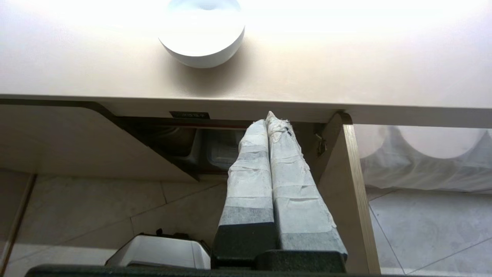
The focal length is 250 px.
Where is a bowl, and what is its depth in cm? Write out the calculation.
Pixel: (200, 39)
Edge pixels: (161, 34), (243, 34)
Size in the image = 243 - 161 = 82 px
Physical size ≈ 10.4 cm
Distance from the camera = focal length · physical size / size in the image = 250 · 10.4 / 82 = 31.7 cm
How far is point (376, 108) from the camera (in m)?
0.332
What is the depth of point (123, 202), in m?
1.186
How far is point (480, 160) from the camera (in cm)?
74.7
